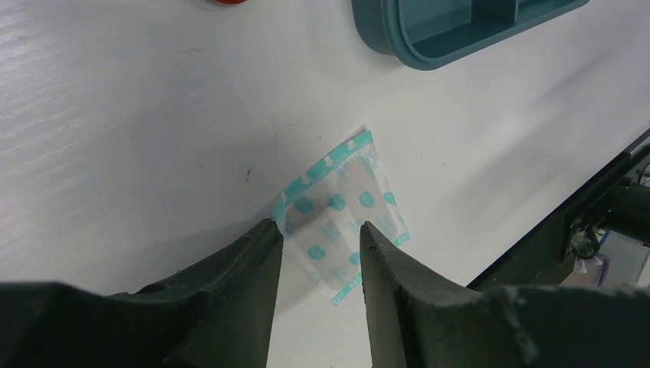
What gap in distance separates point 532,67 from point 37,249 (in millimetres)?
277

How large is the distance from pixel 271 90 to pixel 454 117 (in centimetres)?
11.7

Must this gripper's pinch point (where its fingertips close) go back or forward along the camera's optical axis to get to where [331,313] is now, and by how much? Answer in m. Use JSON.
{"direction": "forward", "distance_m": 0.054}

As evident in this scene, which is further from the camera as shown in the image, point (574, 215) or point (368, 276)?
point (574, 215)

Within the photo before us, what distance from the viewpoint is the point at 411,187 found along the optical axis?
19.9cm

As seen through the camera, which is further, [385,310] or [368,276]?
[368,276]

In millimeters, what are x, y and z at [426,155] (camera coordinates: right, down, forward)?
(57, -19, 196)

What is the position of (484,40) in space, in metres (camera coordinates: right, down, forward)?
(0.069, -0.065, 0.146)

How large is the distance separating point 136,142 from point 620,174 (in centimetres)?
49.2

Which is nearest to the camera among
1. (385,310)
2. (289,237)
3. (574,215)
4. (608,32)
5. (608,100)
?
(385,310)

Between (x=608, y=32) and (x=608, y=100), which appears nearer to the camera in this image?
(x=608, y=32)

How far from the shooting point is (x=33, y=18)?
0.289 feet

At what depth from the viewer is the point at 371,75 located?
154 millimetres

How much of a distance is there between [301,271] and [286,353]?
0.06 meters

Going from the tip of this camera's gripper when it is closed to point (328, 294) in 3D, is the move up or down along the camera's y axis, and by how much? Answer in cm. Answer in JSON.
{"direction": "down", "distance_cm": 4.6}

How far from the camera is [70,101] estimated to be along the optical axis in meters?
0.10

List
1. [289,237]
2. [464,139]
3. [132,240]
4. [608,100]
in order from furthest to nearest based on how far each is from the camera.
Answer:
[608,100]
[464,139]
[289,237]
[132,240]

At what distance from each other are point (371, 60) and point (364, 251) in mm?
85

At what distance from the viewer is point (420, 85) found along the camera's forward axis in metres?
0.17

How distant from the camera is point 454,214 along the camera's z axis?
236 mm

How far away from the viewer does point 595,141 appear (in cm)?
32.7

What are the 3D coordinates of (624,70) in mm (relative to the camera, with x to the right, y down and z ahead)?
(268, -107, 300)

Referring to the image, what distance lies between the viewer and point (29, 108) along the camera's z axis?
3.71 inches

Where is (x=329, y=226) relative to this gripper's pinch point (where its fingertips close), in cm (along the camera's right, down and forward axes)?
(0.5, 0.4, 2.6)

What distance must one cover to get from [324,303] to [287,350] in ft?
0.12

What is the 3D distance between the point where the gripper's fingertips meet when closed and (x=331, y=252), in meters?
0.04

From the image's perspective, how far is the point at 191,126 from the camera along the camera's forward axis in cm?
12.0
